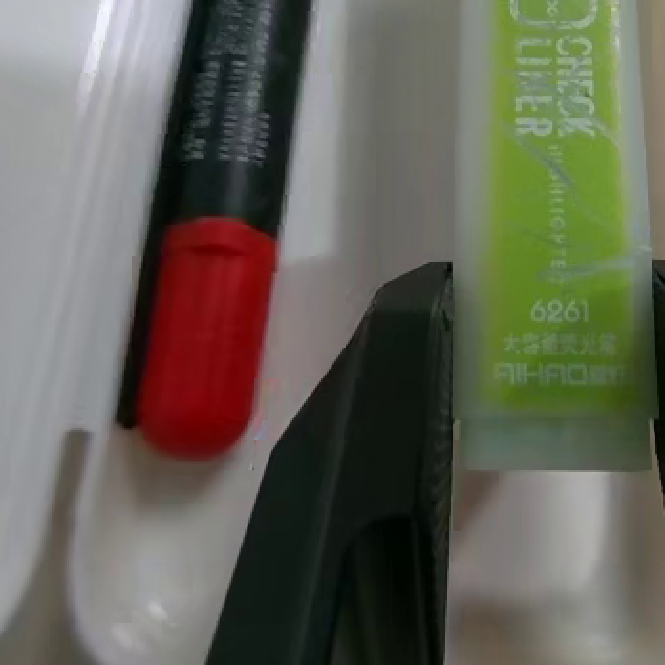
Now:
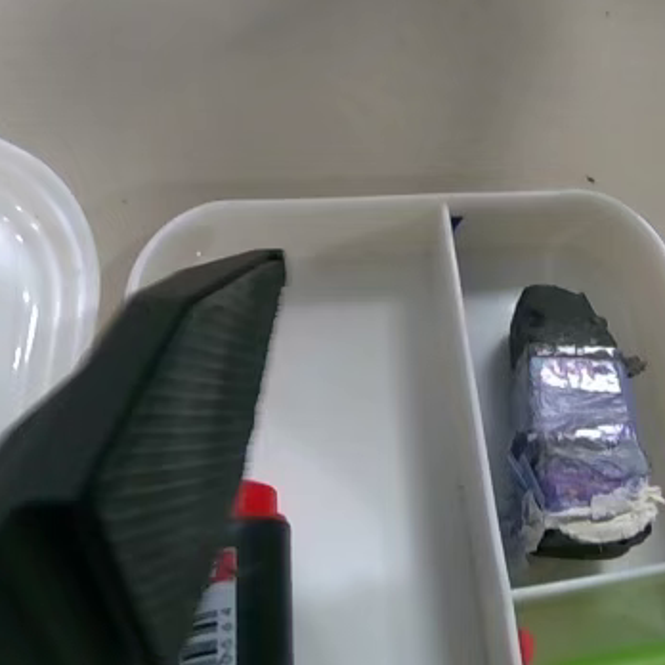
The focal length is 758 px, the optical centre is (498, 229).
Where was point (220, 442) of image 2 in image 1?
on the gripper
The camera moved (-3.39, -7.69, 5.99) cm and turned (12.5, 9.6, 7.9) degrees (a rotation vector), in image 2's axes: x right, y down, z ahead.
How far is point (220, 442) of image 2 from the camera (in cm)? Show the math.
In image 1: it moves with the camera, so can't triangulate
Depth by eye ≈ 8.1 cm
